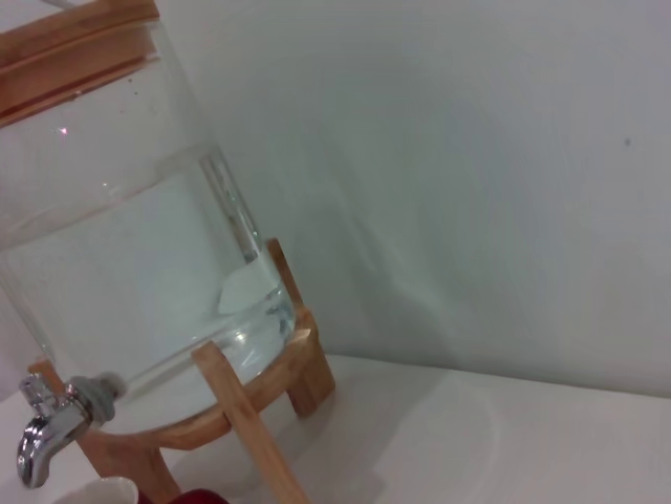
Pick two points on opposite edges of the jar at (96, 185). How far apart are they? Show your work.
Physical size ≈ 22.2 cm
Edge pixels: (23, 27), (200, 409)
Size in the image = √((200 − 23)² + (409 − 27)²) = 421 px
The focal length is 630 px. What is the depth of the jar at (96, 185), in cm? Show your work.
Distance from the camera = focal length × physical size / size in the image = 630 × 22.2 / 421 = 33.2 cm
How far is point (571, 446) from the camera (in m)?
0.391
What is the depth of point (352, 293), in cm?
54.5
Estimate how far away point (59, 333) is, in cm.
36.3
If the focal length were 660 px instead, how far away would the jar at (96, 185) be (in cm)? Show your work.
Distance from the camera = focal length × physical size / size in the image = 660 × 22.2 / 421 = 34.8 cm
